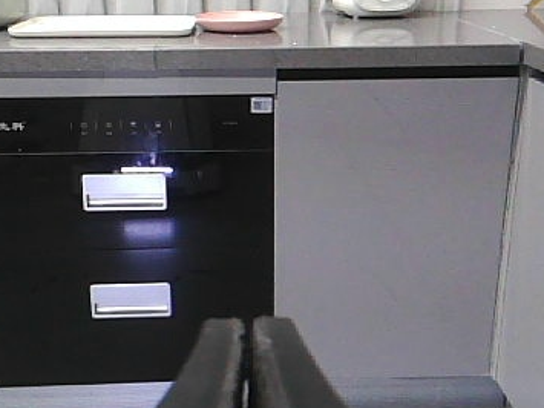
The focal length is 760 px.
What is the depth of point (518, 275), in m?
1.485
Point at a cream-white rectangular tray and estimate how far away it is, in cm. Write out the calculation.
Position in the image: (57, 25)
Edges: (9, 26), (193, 26)
Span in the image = 193 − 9 = 184 px
Real span ≈ 38.9 cm
Distance from the camera = focal length × real span ÷ span in the image = 760 × 38.9 ÷ 184 = 160.7 cm
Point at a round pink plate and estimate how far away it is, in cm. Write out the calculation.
Position in the image: (235, 20)
Edges: (196, 22), (279, 22)
Span in the image = 279 − 196 = 83 px
Real span ≈ 17.5 cm
Distance from the camera = focal length × real span ÷ span in the image = 760 × 17.5 ÷ 83 = 160.2 cm
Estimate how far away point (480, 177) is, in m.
1.506
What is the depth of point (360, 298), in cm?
159.0
